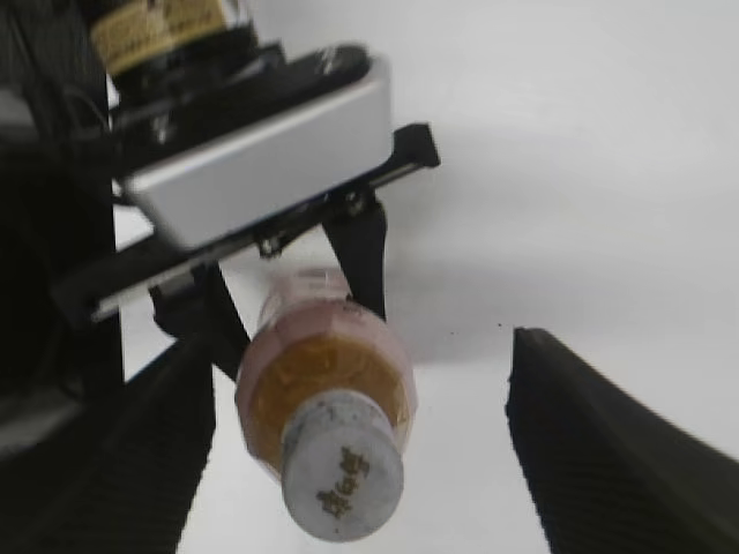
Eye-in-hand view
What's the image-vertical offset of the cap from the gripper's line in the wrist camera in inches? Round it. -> down by 1in
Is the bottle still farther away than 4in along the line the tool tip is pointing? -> nope
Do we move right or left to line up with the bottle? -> left
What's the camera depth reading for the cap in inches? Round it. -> 5in
